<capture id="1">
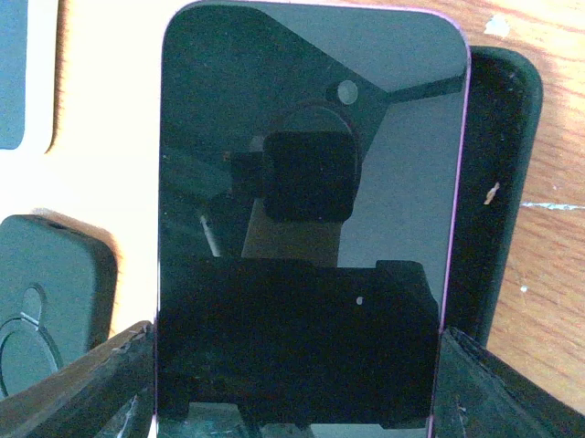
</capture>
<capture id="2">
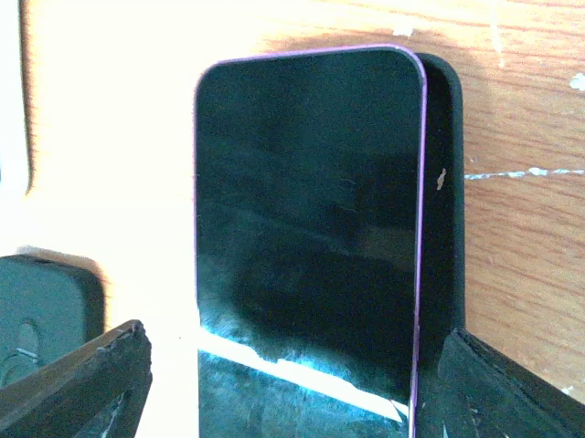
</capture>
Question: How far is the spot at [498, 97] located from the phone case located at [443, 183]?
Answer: Looks like 0.035 m.

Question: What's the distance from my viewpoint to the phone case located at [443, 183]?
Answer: I'd say 0.094 m.

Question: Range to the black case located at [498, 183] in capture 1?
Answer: 0.095 m from the camera.

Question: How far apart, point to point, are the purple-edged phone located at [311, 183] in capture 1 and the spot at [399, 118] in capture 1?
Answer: I get 0.025 m.

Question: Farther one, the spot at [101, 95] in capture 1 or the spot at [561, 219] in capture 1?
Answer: The spot at [101, 95] in capture 1, it's more distant.

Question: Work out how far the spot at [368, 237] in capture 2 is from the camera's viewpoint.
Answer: Somewhere near 0.097 m.

